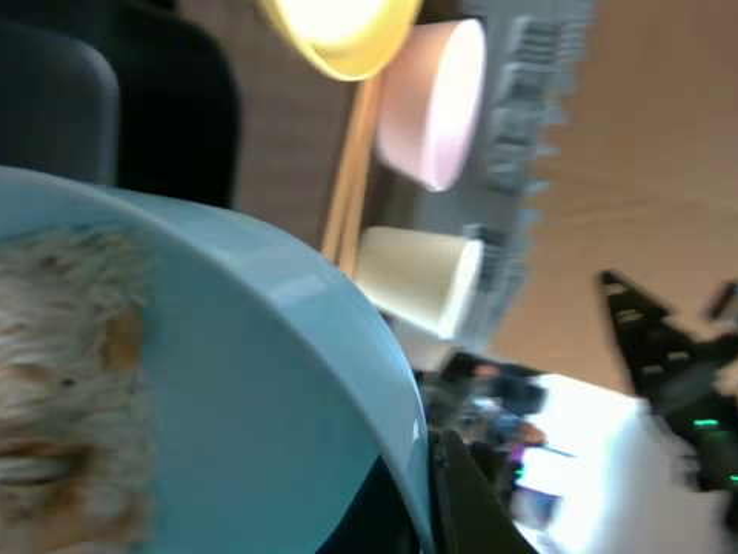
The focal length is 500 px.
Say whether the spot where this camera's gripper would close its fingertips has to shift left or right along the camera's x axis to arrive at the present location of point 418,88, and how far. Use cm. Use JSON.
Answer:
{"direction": "right", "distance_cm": 2.3}

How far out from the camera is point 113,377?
128 millimetres

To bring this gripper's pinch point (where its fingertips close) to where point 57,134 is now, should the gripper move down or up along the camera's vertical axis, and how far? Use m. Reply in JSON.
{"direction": "up", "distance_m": 0.075}

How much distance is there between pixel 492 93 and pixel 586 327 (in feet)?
2.185

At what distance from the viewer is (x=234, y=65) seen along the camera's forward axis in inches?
8.22

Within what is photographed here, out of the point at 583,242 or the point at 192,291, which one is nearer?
the point at 192,291

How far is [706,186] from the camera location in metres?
0.833

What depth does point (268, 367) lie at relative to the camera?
0.420 ft

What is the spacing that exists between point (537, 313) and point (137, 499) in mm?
952

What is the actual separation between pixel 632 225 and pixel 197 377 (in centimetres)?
94.3

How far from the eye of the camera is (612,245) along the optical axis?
3.001 feet

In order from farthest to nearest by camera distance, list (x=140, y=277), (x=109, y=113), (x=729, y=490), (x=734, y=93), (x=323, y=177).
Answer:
(x=734, y=93), (x=729, y=490), (x=323, y=177), (x=109, y=113), (x=140, y=277)

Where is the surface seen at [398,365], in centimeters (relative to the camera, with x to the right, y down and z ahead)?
(0.6, 1.7, 9.6)

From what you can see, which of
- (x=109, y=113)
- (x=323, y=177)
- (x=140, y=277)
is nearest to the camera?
(x=140, y=277)

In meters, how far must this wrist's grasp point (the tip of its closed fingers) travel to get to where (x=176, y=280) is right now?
0.068

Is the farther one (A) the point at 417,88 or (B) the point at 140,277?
(A) the point at 417,88

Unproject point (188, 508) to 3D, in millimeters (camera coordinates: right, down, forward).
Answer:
(-48, 62, 138)

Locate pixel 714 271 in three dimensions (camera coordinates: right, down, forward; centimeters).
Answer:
(63.2, -1.0, 85.2)

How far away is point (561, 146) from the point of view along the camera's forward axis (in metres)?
0.922

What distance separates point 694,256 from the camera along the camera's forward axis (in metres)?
0.861

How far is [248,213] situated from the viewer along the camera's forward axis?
0.244m

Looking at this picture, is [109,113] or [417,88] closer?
[109,113]

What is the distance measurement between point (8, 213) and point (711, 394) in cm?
45.0

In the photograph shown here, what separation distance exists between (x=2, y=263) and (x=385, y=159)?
28.3 cm

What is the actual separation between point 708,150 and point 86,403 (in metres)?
0.996

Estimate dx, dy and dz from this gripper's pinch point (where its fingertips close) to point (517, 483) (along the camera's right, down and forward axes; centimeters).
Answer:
(15.6, 19.6, 44.4)

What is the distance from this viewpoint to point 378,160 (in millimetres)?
370
